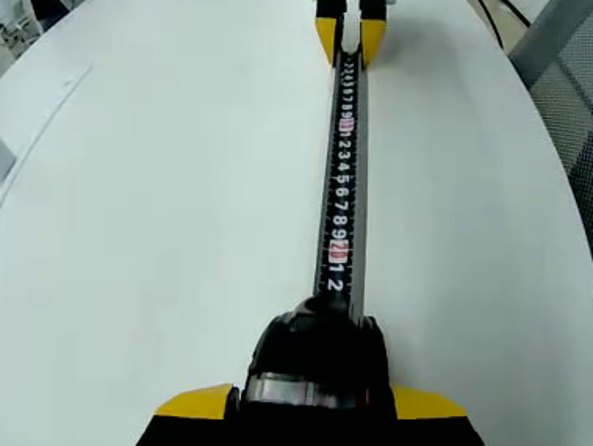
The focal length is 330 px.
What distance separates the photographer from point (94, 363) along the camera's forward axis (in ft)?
0.577

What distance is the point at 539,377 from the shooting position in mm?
136

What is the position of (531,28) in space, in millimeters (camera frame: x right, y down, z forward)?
(251, -219, 248)

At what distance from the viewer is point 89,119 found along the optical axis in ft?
1.071

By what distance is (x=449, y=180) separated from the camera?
21.0 cm

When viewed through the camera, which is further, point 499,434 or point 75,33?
point 75,33

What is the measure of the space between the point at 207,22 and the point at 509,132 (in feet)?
1.373

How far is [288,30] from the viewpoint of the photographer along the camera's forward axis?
0.352m

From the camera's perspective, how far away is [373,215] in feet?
0.672

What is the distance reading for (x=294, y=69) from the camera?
0.988 feet

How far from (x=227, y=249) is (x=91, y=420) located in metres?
0.150

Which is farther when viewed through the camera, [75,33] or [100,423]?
[75,33]

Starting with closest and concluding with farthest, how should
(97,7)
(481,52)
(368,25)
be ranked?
(368,25) → (481,52) → (97,7)

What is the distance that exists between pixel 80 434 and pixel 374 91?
13.77 inches

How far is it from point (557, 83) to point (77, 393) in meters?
0.494

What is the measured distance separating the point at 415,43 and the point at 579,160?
21.0 centimetres

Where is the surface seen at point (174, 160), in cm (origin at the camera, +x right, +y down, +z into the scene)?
(-10.1, -5.2, 25.8)

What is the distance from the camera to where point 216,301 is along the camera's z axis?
0.189m

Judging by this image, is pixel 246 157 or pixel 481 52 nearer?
pixel 246 157

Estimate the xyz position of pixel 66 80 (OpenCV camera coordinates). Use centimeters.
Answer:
(-39.1, -24.2, 42.1)

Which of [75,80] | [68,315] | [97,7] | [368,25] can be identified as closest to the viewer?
[68,315]

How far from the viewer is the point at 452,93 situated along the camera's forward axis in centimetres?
25.7

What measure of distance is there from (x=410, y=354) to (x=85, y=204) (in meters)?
0.280
